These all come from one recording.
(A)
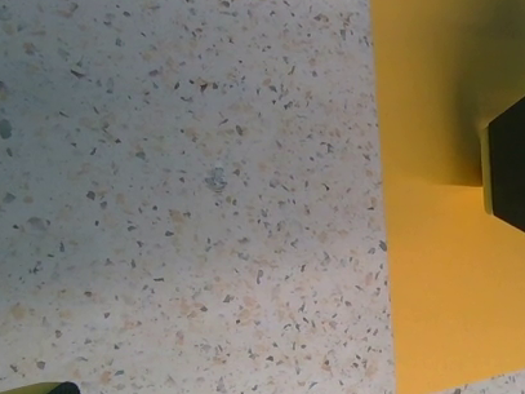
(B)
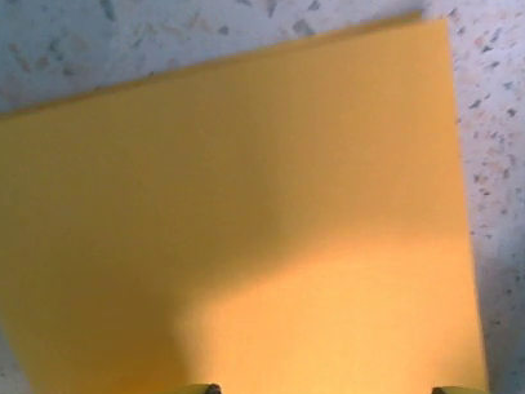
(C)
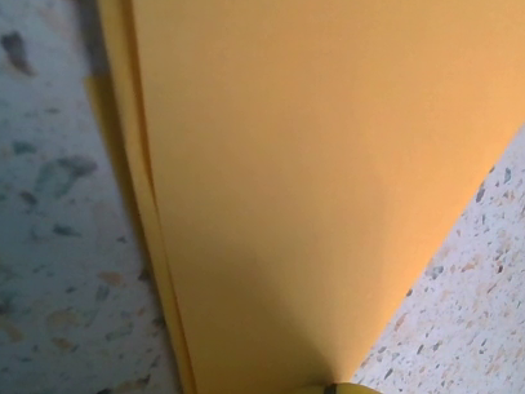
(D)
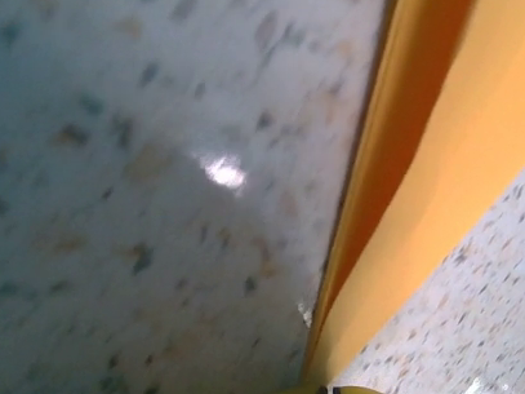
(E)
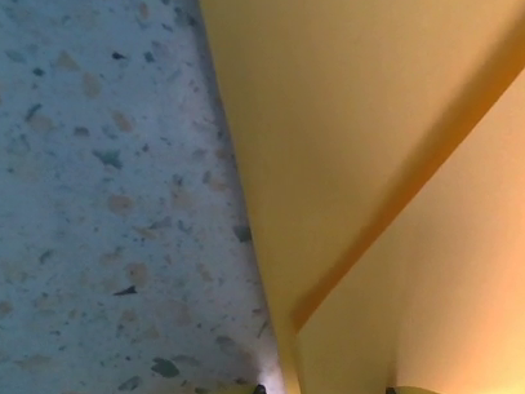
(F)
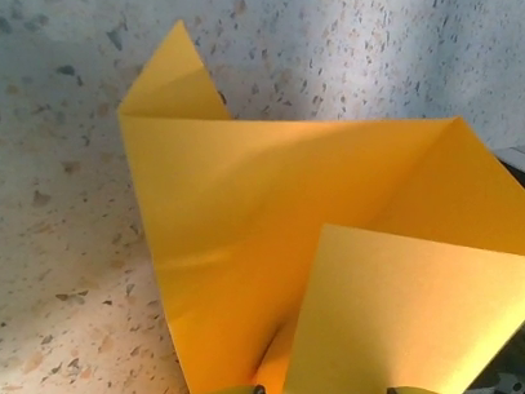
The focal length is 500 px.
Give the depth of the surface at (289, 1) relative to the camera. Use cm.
roughly 12.0 cm
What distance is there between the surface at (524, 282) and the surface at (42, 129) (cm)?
roughly 8.4 cm
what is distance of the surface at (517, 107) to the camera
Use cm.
roughly 35.6 cm
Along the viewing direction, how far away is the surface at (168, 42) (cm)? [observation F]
roughly 9.8 cm
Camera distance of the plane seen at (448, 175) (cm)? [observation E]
roughly 8.0 cm
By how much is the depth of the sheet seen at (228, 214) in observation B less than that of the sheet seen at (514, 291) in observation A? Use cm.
12.4 cm
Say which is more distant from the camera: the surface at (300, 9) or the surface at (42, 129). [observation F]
the surface at (300, 9)
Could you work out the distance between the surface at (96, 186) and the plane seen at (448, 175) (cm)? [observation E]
roughly 5.4 cm
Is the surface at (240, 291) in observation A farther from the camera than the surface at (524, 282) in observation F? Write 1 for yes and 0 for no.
1
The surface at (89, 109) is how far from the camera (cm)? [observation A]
roughly 16.3 cm
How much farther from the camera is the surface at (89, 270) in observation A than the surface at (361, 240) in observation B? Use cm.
4.2 cm
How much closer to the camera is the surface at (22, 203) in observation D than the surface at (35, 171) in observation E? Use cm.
2.1 cm
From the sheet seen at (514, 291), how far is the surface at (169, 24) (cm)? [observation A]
roughly 18.8 cm
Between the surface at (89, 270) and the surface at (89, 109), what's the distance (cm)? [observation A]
roughly 5.0 cm
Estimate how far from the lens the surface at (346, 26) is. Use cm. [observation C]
roughly 6.4 cm
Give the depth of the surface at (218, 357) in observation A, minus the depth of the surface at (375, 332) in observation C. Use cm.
7.7 cm
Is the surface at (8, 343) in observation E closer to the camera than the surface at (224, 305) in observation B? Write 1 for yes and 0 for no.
1
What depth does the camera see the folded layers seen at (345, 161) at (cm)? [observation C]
roughly 7.2 cm
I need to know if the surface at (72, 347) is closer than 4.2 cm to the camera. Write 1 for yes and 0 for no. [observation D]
0
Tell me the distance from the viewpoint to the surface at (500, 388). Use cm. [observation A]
roughly 21.6 cm
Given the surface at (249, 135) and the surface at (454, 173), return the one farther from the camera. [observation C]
the surface at (454, 173)
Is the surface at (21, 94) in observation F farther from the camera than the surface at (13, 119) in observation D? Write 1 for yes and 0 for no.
1
